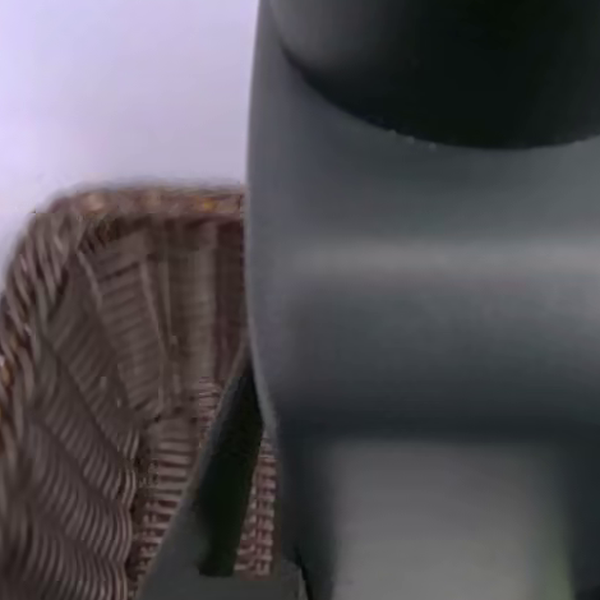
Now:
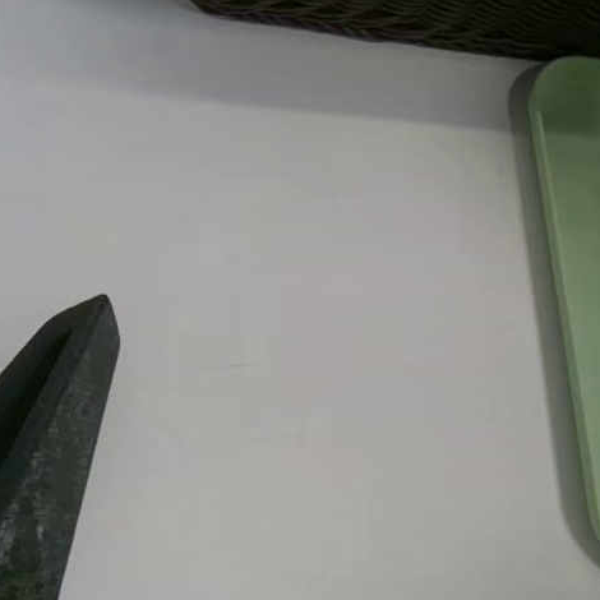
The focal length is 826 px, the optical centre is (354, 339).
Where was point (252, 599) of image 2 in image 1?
out of view
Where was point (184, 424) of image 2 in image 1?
out of view
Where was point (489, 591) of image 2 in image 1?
out of view
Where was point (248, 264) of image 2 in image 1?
out of view
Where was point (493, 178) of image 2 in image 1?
out of view
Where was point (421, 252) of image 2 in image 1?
out of view
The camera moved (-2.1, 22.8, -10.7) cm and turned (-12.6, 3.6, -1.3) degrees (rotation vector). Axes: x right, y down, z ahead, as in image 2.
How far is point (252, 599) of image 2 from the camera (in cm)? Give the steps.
In image 1: out of view, so can't triangulate
Estimated depth ≈ 30.0 cm
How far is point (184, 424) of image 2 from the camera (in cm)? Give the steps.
In image 1: out of view, so can't triangulate
Estimated depth ≈ 31.7 cm
